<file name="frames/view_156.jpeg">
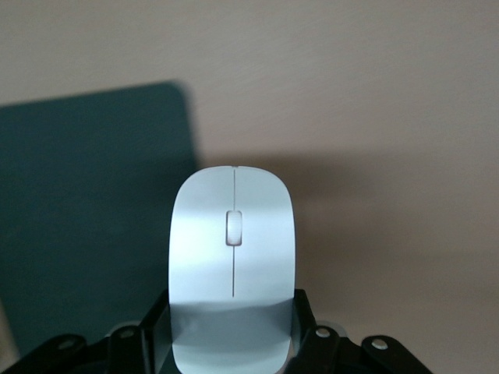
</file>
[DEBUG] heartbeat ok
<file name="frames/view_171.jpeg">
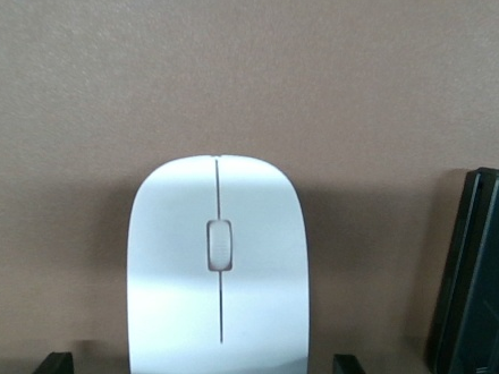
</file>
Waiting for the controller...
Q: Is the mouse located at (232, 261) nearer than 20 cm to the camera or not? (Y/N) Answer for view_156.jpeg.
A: Y.
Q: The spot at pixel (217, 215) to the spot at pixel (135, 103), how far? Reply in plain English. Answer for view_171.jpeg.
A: ~5 cm
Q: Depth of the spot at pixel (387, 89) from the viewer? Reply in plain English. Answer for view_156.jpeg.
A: It's 17 cm away.
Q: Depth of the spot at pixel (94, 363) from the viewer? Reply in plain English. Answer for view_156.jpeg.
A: That's 11 cm.
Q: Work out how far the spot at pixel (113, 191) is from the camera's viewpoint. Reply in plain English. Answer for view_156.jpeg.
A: Close to 19 cm.
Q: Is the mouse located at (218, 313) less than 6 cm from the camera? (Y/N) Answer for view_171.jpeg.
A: N.
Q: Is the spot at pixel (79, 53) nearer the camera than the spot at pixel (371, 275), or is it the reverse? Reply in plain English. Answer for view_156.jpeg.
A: The spot at pixel (79, 53) is closer to the camera.
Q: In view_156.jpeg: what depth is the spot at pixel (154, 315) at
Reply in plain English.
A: About 13 cm from the camera.
